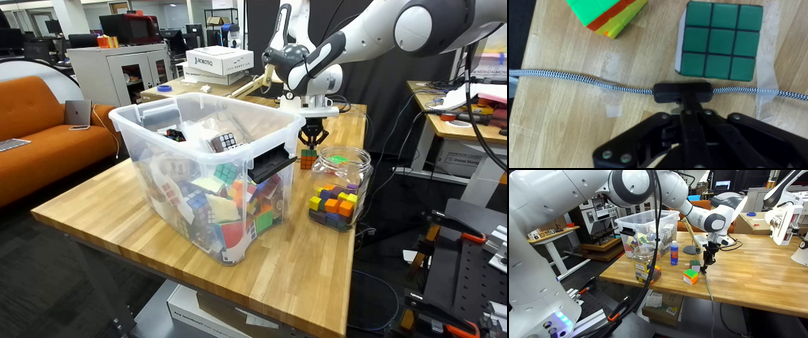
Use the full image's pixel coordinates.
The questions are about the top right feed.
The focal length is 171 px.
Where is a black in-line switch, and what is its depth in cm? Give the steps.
Pixel: (666, 93)
Edges: (653, 93), (713, 92)
Apparent size = sqrt((713 - 653)^2 + (93 - 92)^2) = 60 px
True size: about 5.9 cm
Depth = focal length * true size / apparent size = 171 * 5.9 / 60 = 16.8 cm
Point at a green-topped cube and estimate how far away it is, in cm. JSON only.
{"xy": [721, 41], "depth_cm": 12.4}
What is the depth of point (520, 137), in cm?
20.0
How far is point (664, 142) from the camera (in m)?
0.124
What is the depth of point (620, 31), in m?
0.176
